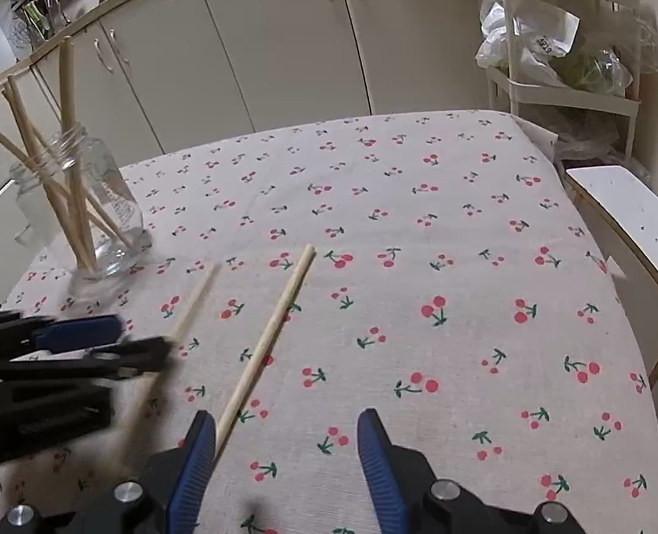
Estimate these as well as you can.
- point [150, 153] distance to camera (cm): 124.1
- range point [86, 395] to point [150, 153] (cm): 136.0
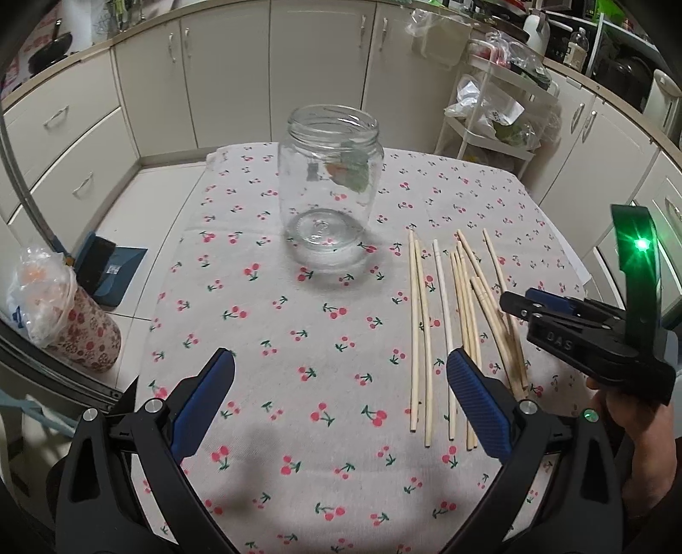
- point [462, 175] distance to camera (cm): 35.2
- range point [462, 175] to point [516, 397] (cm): 31.9
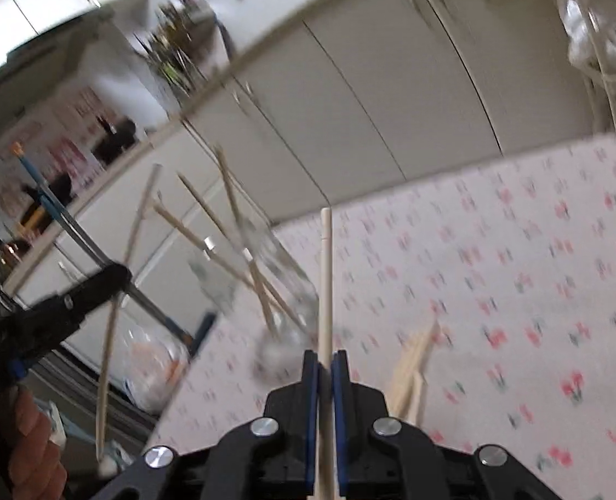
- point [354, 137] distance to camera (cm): 115.3
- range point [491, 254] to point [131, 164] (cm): 130.6
